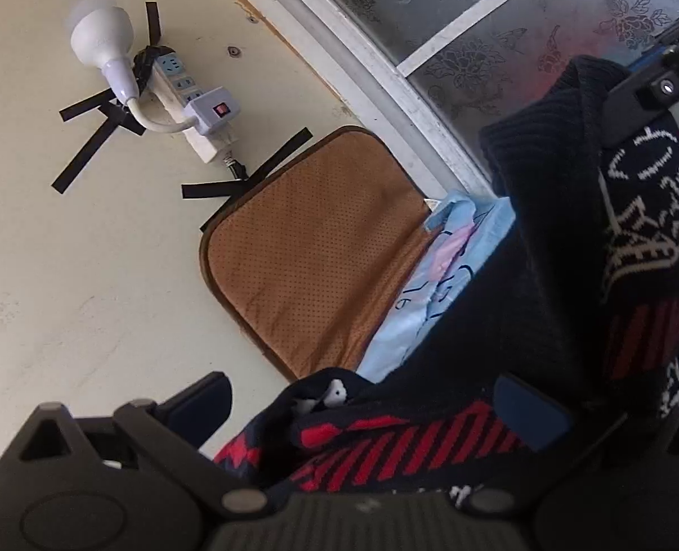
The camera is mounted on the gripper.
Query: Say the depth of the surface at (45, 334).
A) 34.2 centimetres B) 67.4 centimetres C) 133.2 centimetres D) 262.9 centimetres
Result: A
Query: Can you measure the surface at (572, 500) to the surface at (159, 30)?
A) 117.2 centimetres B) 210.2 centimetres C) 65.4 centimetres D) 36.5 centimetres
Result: C
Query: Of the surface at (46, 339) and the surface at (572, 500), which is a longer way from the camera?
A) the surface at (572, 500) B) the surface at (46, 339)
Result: B
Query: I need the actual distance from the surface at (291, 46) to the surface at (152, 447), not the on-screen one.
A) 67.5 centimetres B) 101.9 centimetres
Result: A
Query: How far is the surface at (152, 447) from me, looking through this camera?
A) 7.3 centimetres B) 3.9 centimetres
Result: A
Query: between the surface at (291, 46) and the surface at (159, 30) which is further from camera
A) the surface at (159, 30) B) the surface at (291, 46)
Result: B
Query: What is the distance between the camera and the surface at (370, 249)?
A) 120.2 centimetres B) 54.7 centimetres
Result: B
